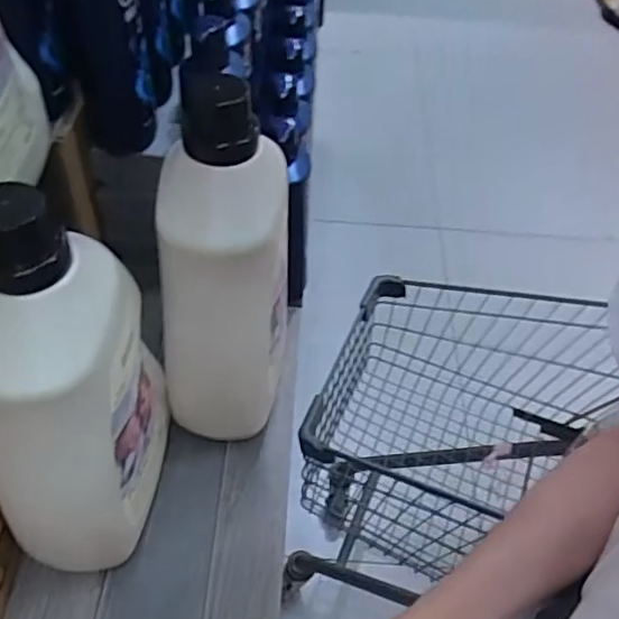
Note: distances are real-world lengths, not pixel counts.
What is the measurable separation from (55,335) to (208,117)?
0.202 m

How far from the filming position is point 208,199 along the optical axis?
1.722 ft

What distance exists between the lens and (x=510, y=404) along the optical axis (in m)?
1.199

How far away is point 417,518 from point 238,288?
24.50 inches

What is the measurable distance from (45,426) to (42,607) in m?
0.240

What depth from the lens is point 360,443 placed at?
114.9 centimetres

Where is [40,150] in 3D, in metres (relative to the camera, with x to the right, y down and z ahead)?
(-0.235, -0.138, 0.568)

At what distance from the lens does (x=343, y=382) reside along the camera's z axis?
3.467 feet

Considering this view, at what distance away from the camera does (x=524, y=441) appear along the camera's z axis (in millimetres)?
1218

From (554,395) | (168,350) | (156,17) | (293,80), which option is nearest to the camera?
(168,350)

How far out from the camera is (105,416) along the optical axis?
1.536 ft

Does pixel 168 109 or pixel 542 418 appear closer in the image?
pixel 168 109

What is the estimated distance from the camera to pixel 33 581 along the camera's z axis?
568mm

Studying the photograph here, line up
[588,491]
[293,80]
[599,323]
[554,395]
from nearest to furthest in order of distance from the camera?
1. [588,491]
2. [293,80]
3. [599,323]
4. [554,395]

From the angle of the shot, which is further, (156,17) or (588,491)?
(156,17)

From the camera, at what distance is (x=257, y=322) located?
2.039 ft

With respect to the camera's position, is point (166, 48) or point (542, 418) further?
point (542, 418)

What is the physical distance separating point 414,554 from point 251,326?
1.938 feet

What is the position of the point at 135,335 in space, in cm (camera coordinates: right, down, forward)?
(-13.5, 2.1, 49.6)

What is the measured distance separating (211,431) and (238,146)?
31.7cm

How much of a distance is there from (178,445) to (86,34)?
0.413 m

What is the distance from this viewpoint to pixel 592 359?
1.074 meters

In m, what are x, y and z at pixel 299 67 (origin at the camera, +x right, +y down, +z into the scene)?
(-0.012, -0.301, 0.828)
